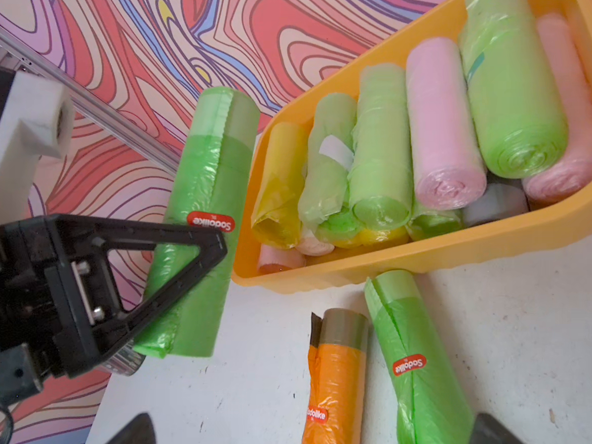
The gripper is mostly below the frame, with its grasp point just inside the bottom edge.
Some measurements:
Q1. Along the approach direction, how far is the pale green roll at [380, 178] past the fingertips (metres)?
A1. Around 0.189 metres

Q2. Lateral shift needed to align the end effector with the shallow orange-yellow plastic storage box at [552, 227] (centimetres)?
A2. Right 13.9 centimetres

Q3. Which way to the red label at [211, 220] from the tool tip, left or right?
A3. Left

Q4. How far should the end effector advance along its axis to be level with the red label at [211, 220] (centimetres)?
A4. Around 11.3 centimetres

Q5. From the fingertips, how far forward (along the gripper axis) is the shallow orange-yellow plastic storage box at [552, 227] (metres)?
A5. Around 0.119 metres

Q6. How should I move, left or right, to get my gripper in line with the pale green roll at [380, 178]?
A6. Right

